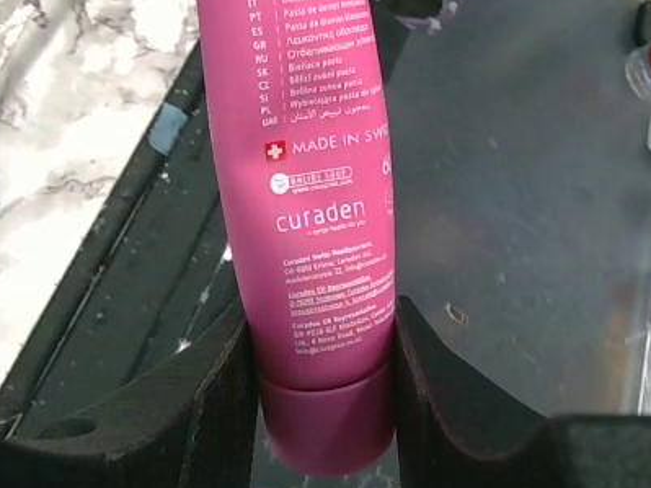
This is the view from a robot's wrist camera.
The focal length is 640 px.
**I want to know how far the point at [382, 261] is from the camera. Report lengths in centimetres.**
Around 12 cm.

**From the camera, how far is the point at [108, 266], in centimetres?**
Around 39 cm.

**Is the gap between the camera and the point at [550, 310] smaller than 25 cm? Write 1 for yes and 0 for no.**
0

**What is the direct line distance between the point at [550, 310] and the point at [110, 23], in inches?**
Around 17 in.

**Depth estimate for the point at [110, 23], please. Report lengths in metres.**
Around 0.41 m.

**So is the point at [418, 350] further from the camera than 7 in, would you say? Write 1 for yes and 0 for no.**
0

